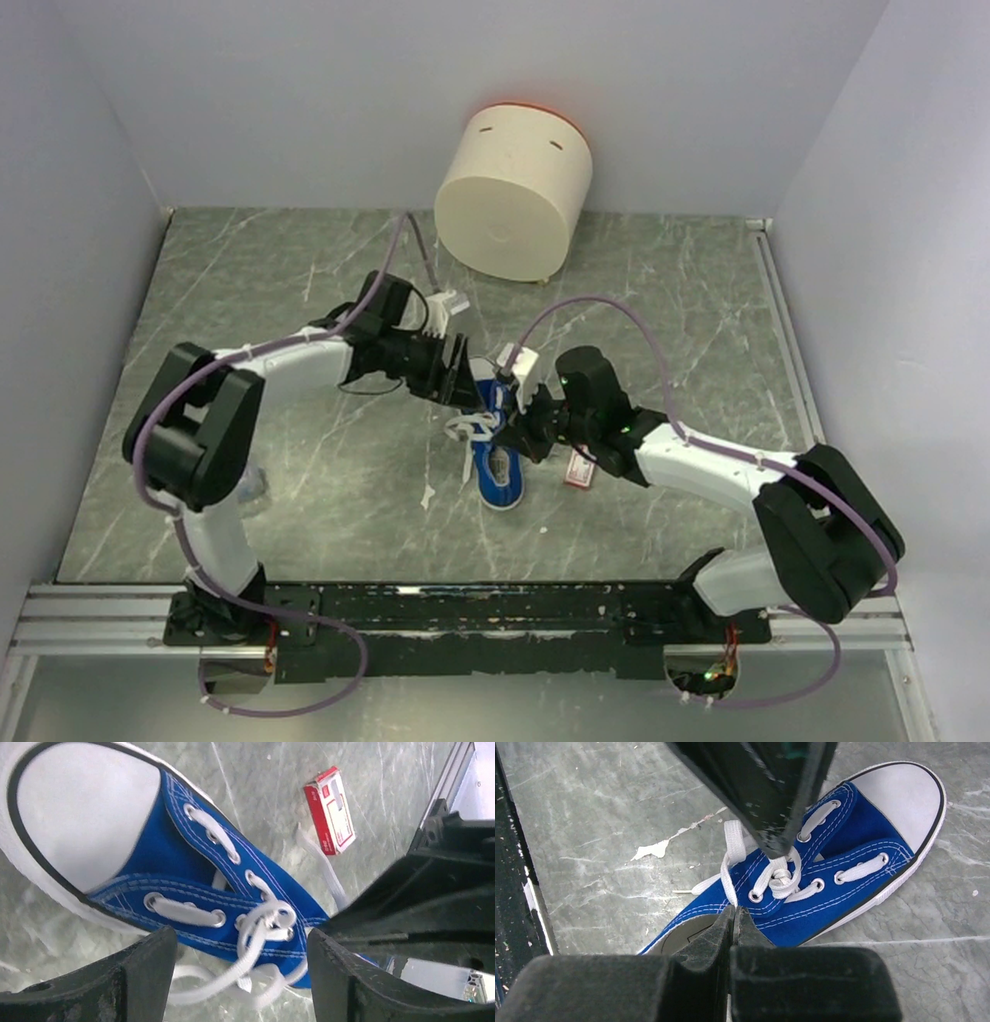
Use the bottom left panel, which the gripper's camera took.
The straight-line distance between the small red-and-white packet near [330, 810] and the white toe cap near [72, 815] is two hundred fourteen millimetres.
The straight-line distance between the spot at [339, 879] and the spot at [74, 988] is two hundred eighty-five millimetres.
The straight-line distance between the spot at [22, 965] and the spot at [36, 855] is sixty-four millimetres.
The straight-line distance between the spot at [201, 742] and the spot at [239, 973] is one hundred forty-eight millimetres.
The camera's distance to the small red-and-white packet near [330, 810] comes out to two hundred seventy-eight millimetres.
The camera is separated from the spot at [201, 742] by two hundred six millimetres.
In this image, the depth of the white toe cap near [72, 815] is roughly one hundred twenty-three millimetres.
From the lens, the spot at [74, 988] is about seventy-five millimetres away.
